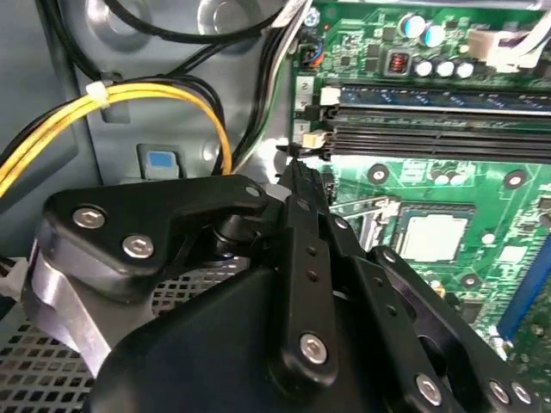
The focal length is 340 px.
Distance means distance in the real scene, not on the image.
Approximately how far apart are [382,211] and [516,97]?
8.3 centimetres

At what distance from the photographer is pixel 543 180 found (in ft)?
0.615

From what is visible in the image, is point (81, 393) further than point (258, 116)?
No

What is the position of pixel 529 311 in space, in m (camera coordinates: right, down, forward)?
(0.168, 0.071, 0.223)

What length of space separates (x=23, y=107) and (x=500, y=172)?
233 millimetres

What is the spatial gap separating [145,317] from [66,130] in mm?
136

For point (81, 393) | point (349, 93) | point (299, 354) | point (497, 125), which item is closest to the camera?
point (299, 354)

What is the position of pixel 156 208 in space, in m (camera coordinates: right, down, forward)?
(-0.030, 0.001, 0.085)

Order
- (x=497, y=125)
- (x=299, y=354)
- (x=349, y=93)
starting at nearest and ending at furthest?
(x=299, y=354), (x=349, y=93), (x=497, y=125)

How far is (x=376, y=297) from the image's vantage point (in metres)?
0.087

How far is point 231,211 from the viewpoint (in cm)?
10.5

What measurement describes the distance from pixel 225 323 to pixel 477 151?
0.165 meters

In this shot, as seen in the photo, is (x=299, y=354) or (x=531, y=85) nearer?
(x=299, y=354)

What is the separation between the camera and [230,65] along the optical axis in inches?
6.68

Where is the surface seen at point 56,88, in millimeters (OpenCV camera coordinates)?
(-103, -55, 159)

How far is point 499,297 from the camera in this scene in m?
0.235

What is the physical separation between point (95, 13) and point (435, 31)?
0.155 metres

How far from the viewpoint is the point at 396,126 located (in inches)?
6.76

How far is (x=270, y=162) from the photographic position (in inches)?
7.68

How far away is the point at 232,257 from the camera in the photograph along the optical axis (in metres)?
0.113

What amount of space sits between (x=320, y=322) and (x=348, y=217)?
136 mm

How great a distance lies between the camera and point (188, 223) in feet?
0.311

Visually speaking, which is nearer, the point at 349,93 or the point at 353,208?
the point at 349,93
